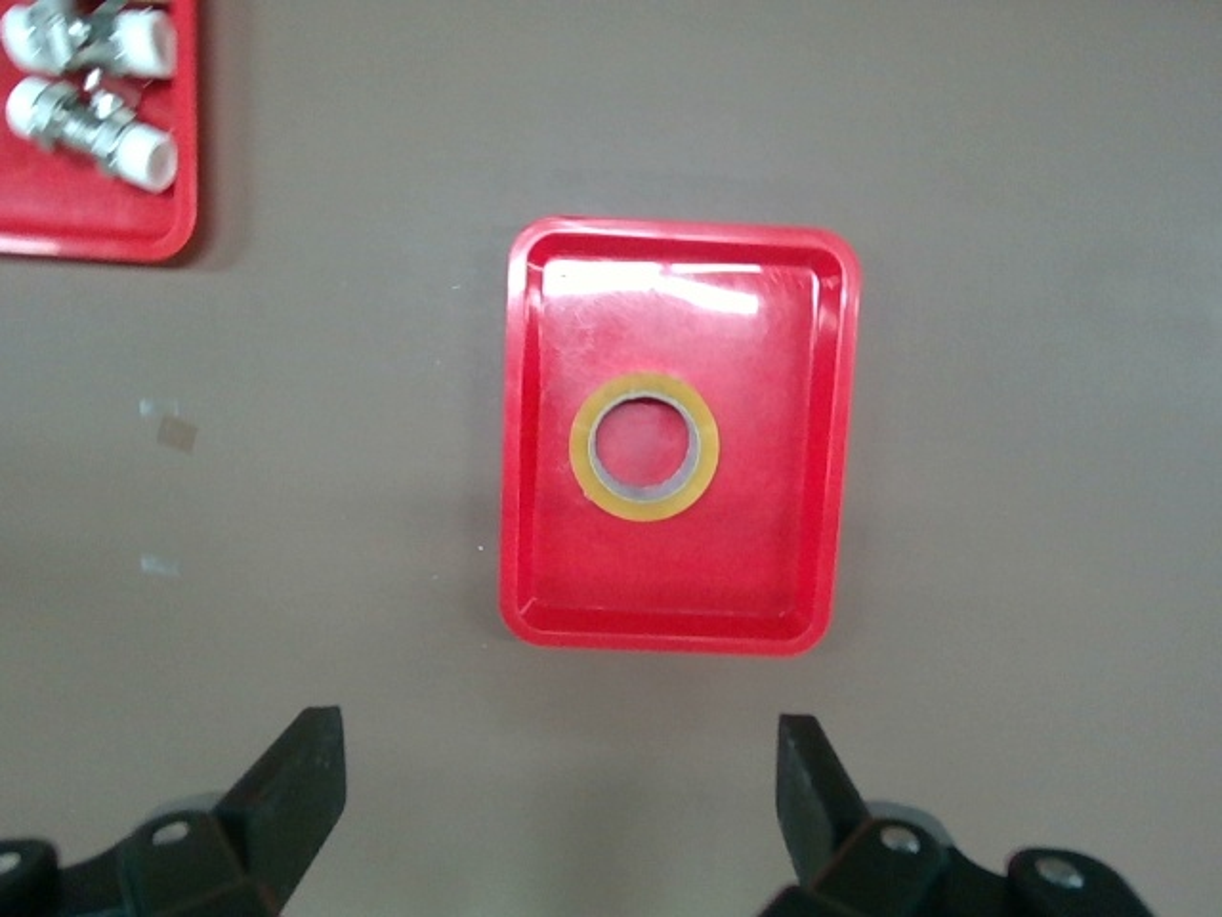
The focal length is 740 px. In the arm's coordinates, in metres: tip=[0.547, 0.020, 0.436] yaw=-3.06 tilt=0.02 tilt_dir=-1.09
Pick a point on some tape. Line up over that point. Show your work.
Tape: pixel (631, 501)
Where the gripper would land: (600, 485)
Error right in the image ≈ 0.024 m
Error up in the image ≈ -0.012 m
Image right, in the arm's axes = (cos(yaw), sin(yaw)) = (cos(-3.06), sin(-3.06)) = (-0.997, -0.082)
Image up, in the arm's axes = (-sin(yaw), cos(yaw)) = (0.082, -0.997)
Move = error right * image right + error up * image up = 0.024 * (-0.997, -0.082) + (-0.012) * (0.082, -0.997) = (-0.025, 0.010) m
Goal = tip + move = (0.547, 0.020) + (-0.025, 0.010) = (0.522, 0.030) m
Length of the move = sqrt((-0.025)^2 + 0.010^2) = 0.027 m
Lined up before moving (within 0.02 m)? 0.027 >= 0.02, so no
